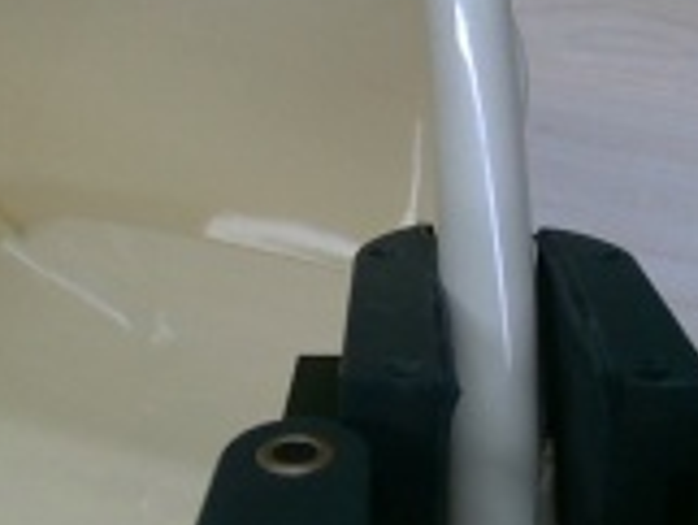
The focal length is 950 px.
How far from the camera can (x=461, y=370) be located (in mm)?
87

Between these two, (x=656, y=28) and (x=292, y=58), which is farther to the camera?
(x=656, y=28)

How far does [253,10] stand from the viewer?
0.166 metres

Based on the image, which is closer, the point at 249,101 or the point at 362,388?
the point at 362,388

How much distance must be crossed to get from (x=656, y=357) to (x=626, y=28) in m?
0.224

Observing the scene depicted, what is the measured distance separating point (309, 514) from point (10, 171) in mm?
198

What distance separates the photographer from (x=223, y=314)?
0.253m

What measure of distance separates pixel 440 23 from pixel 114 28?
10.2cm

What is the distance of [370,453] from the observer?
7.5 cm

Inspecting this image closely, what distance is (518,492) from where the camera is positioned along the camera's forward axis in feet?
0.272

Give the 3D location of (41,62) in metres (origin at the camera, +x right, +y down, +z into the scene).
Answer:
(-0.062, -0.041, 0.195)

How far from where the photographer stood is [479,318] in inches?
3.46

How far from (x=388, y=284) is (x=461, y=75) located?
22 mm

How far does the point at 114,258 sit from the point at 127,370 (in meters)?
0.032

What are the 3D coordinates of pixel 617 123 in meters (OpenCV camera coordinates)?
(0.078, -0.040, 0.266)

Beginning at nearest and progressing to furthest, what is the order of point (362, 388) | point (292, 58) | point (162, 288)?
point (362, 388), point (292, 58), point (162, 288)

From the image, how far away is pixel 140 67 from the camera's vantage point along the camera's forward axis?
0.627ft

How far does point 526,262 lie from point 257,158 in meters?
0.133

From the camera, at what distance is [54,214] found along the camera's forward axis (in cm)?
26.3

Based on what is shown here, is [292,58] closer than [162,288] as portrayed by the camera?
Yes

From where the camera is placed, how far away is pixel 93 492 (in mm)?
243

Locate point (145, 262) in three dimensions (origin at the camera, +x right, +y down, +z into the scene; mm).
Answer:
(-55, 0, 260)

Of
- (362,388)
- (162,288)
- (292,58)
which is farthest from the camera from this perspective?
(162,288)
